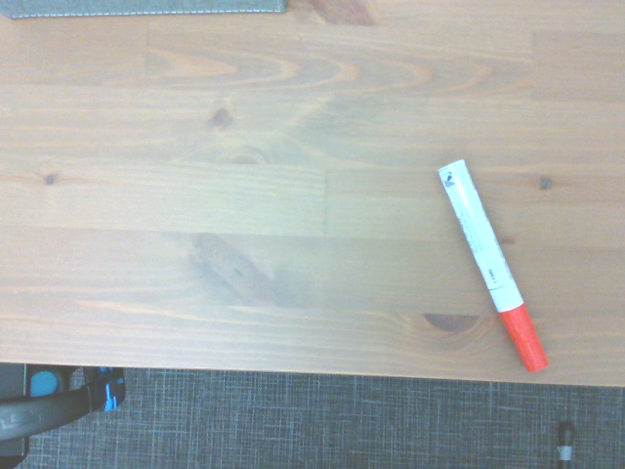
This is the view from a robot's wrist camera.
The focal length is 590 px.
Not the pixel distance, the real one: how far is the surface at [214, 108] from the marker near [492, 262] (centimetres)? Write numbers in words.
nineteen centimetres
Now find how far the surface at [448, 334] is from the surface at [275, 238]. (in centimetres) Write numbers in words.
twelve centimetres
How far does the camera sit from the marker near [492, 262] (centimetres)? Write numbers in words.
thirty-five centimetres
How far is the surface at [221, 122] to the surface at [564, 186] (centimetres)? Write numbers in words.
twenty-two centimetres
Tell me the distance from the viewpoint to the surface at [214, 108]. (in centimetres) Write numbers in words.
thirty-seven centimetres
